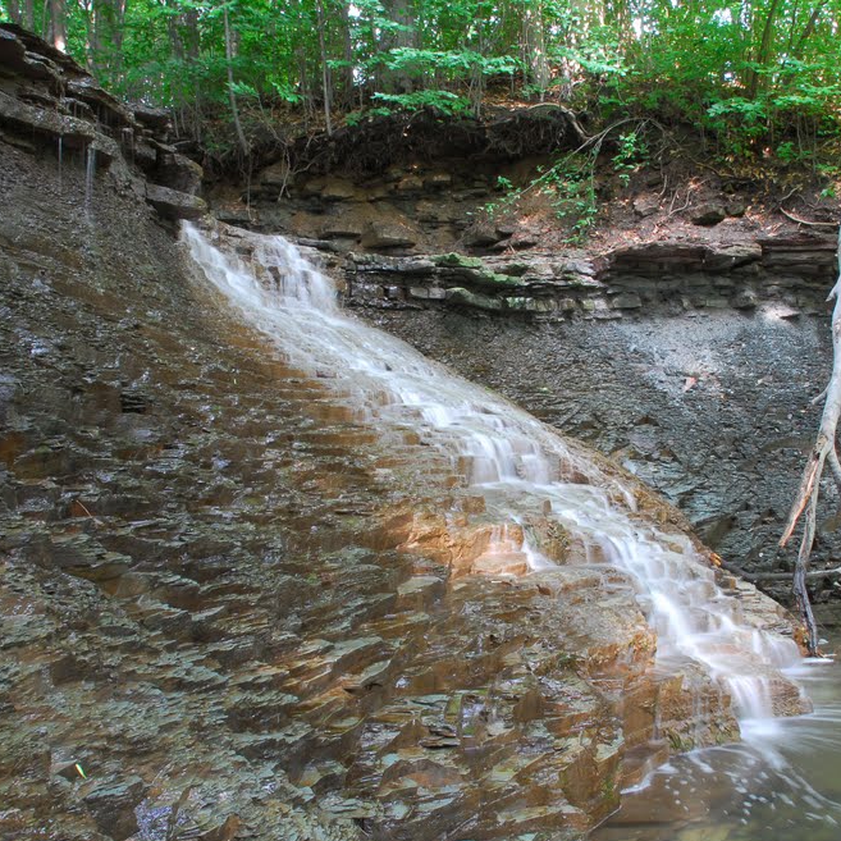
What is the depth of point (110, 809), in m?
2.15
